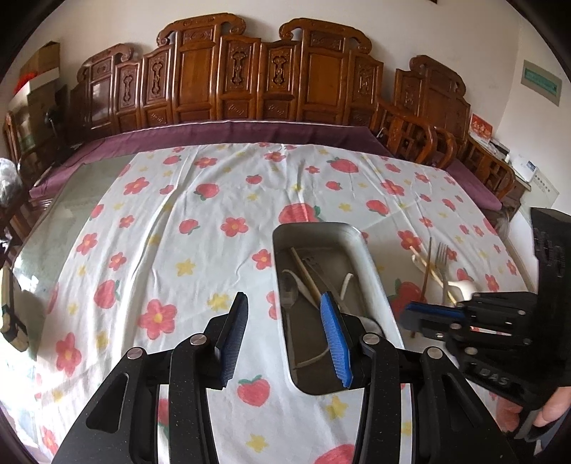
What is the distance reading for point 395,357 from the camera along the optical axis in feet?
0.213

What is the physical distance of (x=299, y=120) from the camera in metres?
1.080

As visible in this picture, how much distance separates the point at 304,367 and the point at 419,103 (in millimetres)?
1521

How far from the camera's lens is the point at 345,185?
461 mm

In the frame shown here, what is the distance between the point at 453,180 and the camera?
0.609m

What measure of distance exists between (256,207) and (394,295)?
0.272m

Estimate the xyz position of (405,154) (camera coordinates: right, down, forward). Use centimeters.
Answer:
(54.8, -40.5, 83.8)

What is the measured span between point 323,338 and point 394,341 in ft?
0.276

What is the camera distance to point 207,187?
413mm

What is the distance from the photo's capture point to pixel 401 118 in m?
0.804

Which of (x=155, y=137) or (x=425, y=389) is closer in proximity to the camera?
(x=425, y=389)

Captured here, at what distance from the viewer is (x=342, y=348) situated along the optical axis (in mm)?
78

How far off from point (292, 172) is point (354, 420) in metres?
0.464

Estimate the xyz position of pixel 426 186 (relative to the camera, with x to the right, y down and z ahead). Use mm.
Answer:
(407, -162, 525)

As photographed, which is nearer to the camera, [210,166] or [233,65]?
[210,166]

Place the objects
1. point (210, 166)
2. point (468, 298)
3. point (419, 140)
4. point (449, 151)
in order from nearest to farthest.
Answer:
point (468, 298) → point (210, 166) → point (449, 151) → point (419, 140)

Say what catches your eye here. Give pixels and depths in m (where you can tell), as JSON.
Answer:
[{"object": "glass-topped table", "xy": [81, 192]}, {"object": "metal tray", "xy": [371, 271], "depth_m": 0.254}, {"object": "fork", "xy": [443, 260], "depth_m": 0.342}]

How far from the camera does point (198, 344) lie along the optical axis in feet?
0.238
